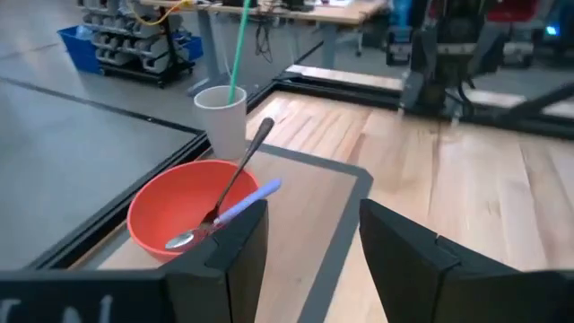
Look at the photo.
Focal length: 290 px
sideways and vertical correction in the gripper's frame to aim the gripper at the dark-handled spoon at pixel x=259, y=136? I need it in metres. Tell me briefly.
Move 0.050 meters left and 0.041 meters down.

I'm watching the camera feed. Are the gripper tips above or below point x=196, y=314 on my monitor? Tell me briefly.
In the photo, the gripper tips are above point x=196, y=314.

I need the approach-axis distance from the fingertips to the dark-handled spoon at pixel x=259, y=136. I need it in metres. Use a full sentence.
For the fingertips to be even with the dark-handled spoon at pixel x=259, y=136, the arm must advance 0.276 meters.

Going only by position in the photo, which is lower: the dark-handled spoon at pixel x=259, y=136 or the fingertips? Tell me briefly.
The fingertips are lower in the photo.

